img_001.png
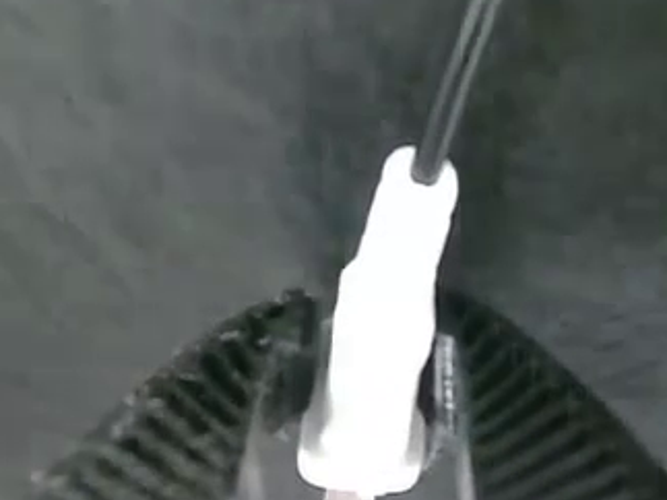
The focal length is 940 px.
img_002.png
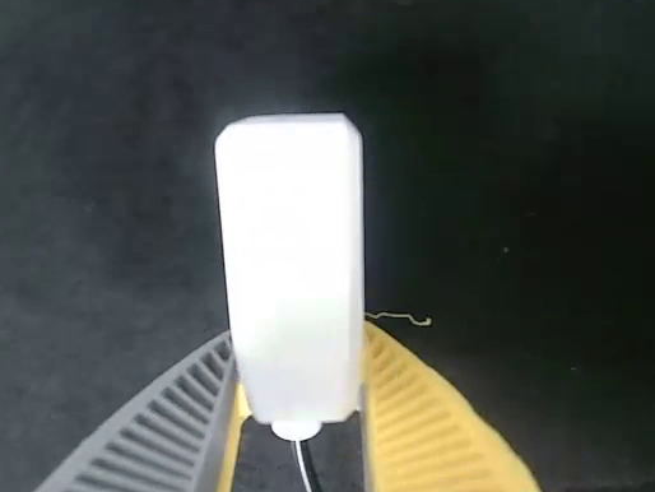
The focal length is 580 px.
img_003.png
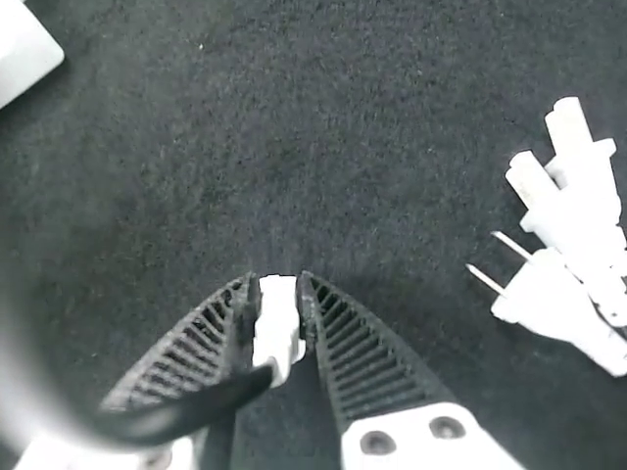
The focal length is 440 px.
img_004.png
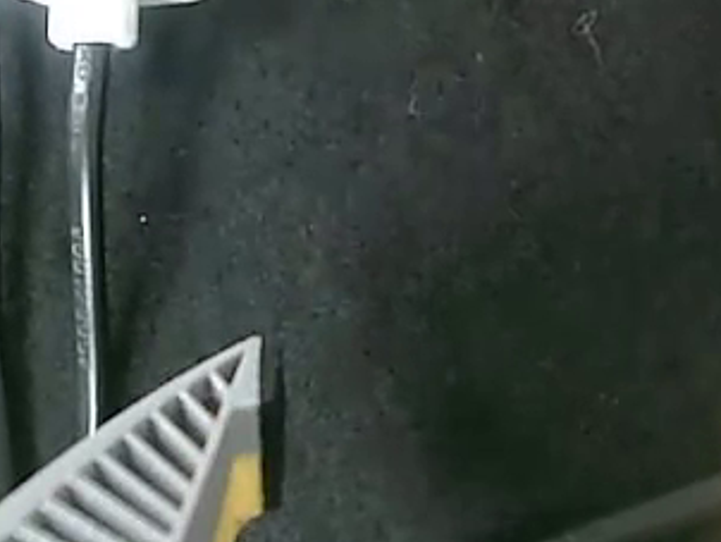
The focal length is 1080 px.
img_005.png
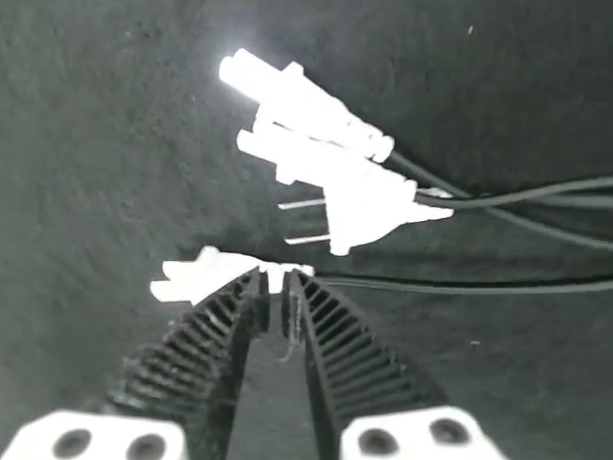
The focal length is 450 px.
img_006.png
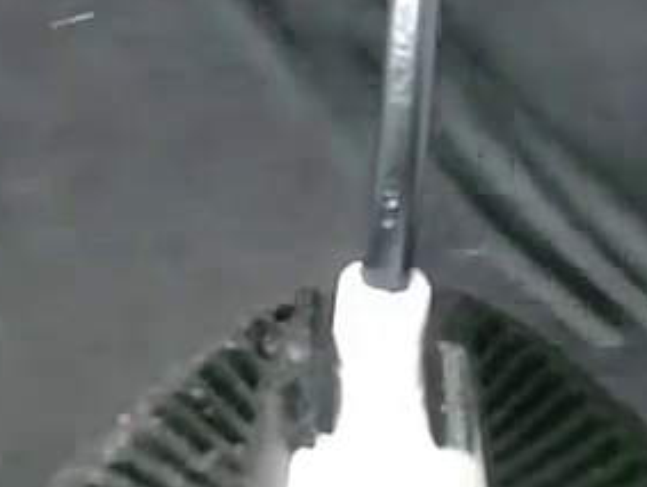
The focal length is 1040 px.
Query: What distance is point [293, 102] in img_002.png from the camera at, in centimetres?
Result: Approximately 12.6 centimetres
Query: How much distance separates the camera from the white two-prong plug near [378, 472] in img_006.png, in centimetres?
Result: Approximately 12.4 centimetres
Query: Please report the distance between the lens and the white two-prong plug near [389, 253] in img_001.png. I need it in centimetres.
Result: Approximately 11.6 centimetres
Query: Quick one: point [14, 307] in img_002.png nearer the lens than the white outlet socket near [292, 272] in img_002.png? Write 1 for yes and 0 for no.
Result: 0
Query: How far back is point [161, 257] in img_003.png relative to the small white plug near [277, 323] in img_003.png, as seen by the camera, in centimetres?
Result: Approximately 3.1 centimetres
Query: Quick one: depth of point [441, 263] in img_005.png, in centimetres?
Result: Approximately 15.3 centimetres
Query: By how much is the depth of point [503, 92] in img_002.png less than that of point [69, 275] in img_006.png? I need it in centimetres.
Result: 6.5 centimetres
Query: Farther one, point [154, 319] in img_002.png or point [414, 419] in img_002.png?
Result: Point [154, 319] in img_002.png
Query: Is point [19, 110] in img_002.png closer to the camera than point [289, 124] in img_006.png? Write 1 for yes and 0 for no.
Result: 1
